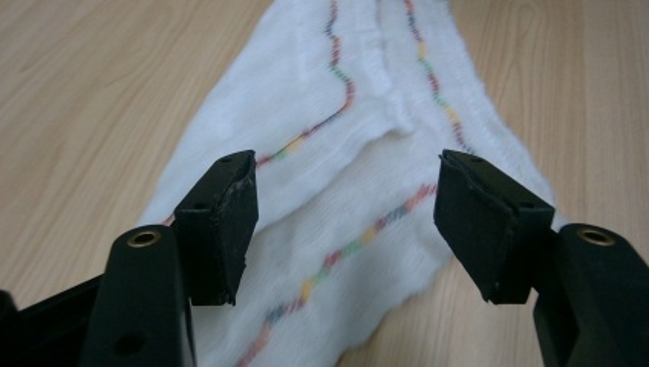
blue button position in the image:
Not in frame.
